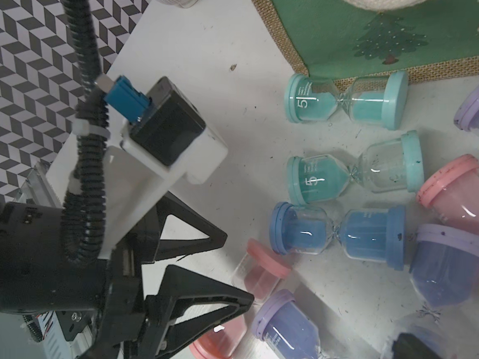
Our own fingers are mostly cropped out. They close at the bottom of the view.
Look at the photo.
the canvas bag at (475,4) lateral position vs fingertips: Right: 15.6 centimeters
the canvas bag forward offset from the gripper tips along the tool axis: 15.8 centimeters
